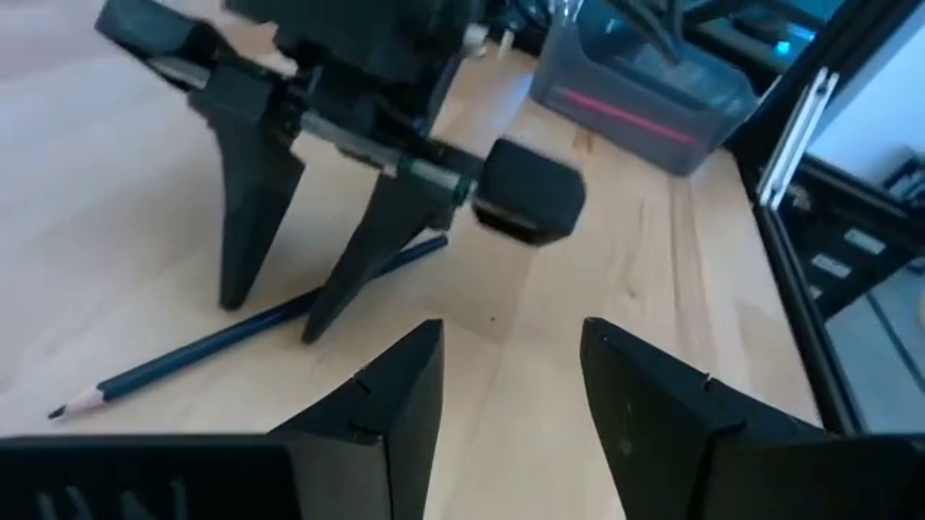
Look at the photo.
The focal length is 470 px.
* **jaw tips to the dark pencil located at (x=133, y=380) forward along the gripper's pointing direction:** 3 centimetres
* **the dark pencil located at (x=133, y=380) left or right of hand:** Left
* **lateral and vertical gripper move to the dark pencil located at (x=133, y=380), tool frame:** Left 12 centimetres, down 3 centimetres
